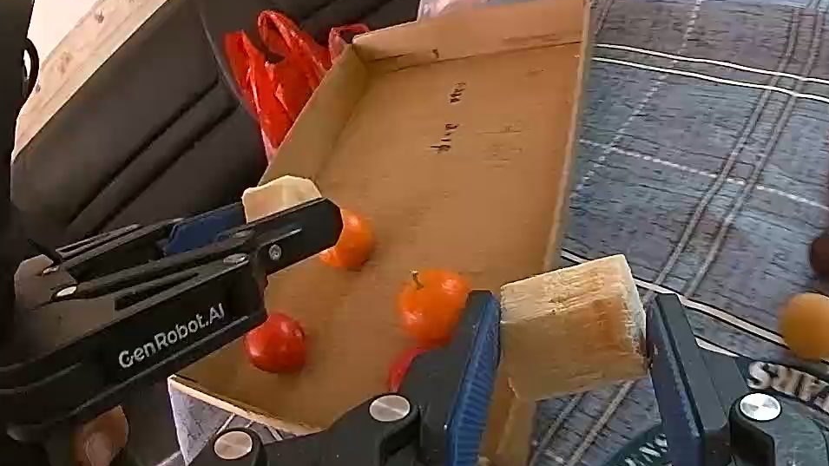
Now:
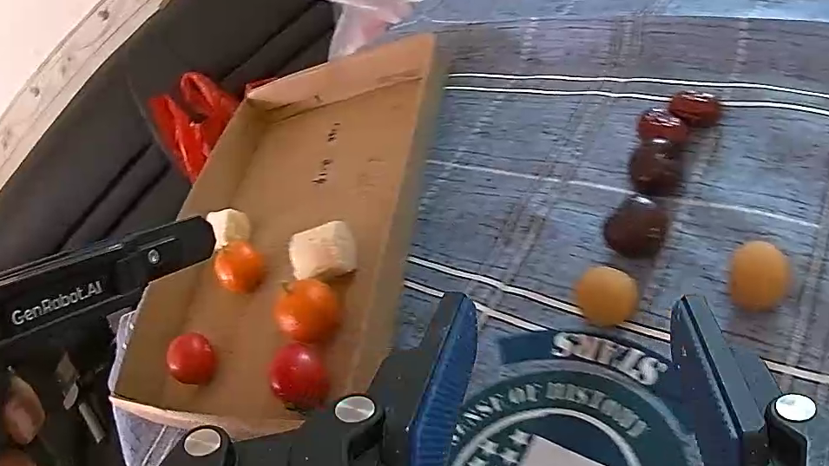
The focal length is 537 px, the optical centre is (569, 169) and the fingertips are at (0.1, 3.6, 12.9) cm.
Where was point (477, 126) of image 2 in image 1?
[637, 107]
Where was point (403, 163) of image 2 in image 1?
[557, 139]
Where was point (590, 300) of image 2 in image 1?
[798, 329]
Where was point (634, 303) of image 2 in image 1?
out of view
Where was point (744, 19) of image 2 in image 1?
out of view
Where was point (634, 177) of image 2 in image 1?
out of view
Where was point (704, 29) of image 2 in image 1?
out of view
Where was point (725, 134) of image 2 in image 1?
out of view
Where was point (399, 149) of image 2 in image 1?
[542, 121]
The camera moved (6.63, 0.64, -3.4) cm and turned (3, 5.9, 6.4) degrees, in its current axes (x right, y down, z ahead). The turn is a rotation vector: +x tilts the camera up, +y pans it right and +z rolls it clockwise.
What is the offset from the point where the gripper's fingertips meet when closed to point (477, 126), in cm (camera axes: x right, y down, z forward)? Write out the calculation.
Same point in image 1: (637, 107)
Lens distortion: small
With the camera's turn undone = (637, 107) rotated by (-3, -5.9, -6.4) degrees = (576, 132)
Shift in x = 576 - 477 = 99 px
Pixels from centre = 576 - 569 = 7 px
Depth = (focal length * move right - pixels from centre * move ahead) / shift = (537 * 6.63 - 7 * (-3.4)) / 99 = (3560.31 - (-23.8)) / 99 = 3584.11 / 99 = 36.2 cm
Right of the camera = (x - centre x) * depth / focal length = (477 - 569) * 36.2 / 537 = -6.2 cm
Down from the camera = (y - centre y) * depth / focal length = (126 - 169) * 36.2 / 537 = -2.9 cm
Offset = (right, down, depth) - fingertips = (-6.2, -2.9, 36.2) - (0.1, 3.6, 12.9) = (-6.3, -6.5, 23.3) cm
Between the fingers? no
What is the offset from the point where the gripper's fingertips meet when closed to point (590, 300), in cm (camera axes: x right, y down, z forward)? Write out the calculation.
Same point in image 1: (798, 329)
Lens distortion: too large to triangulate
Depth by eye ~ 22.1 cm
Right of the camera = (x - centre x) * depth / focal length = (590 - 569) * 22.1 / 537 = 0.9 cm
Down from the camera = (y - centre y) * depth / focal length = (300 - 169) * 22.1 / 537 = 5.4 cm
Offset = (right, down, depth) - fingertips = (0.9, 5.4, 22.1) - (0.1, 3.6, 12.9) = (0.8, 1.8, 9.2) cm
Between the fingers? no
